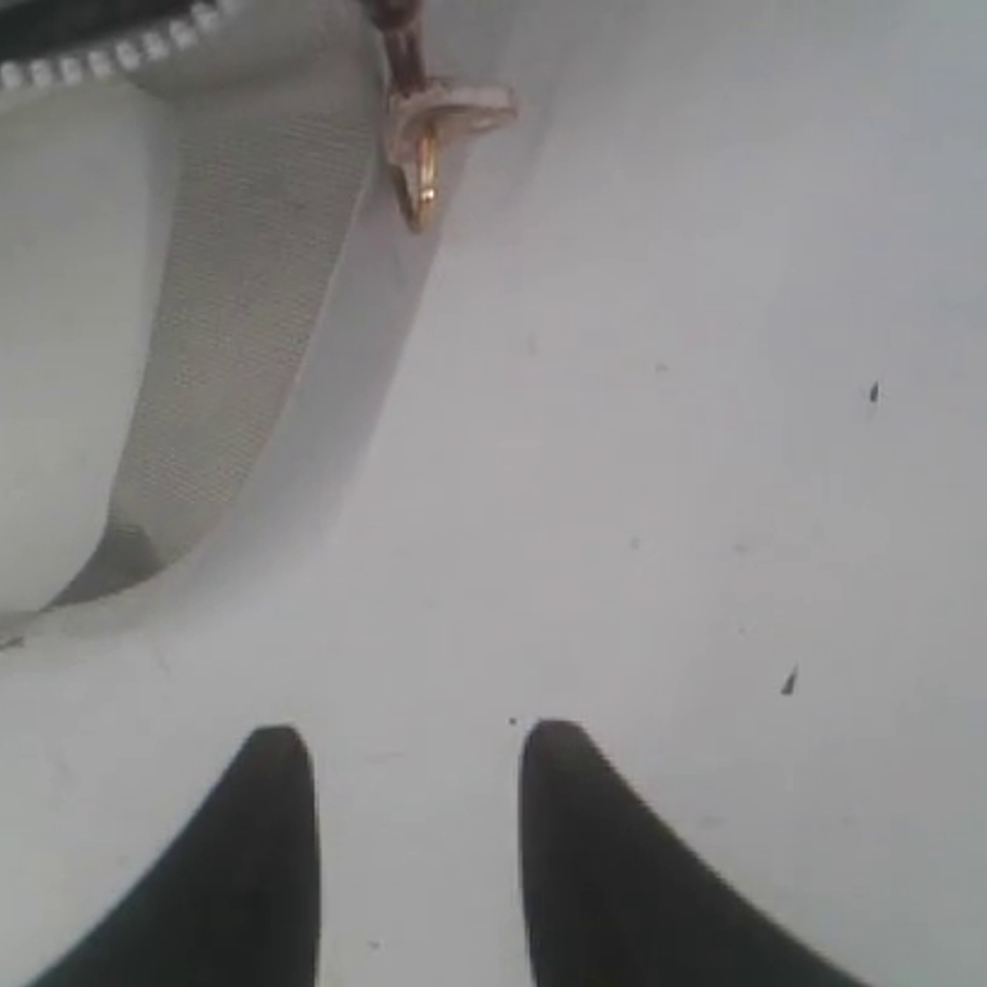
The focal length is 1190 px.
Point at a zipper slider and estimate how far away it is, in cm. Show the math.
Location: (431, 110)
Endpoints: (385, 117), (514, 98)
Apparent span = √((514 − 385)² + (117 − 98)²) = 130 px
True span ≈ 2.6 cm
Depth = focal length × true span / apparent span = 1190 × 2.6 / 130 = 23.8 cm
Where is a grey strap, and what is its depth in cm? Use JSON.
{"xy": [276, 102], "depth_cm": 22.5}
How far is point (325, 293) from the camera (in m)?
0.230
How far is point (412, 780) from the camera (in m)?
0.240
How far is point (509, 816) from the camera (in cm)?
24.1
